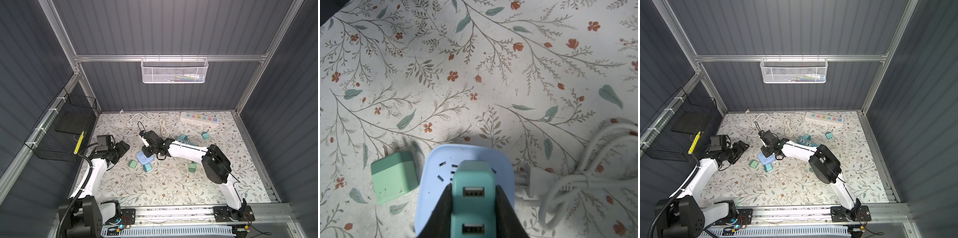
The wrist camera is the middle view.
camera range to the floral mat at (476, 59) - 20.4 cm.
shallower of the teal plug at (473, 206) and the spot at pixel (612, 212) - The teal plug at (473, 206).
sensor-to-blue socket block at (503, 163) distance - 14.2 cm.
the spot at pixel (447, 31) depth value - 22.1 cm.
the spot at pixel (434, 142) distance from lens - 18.3 cm.
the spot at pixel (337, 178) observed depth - 18.5 cm.
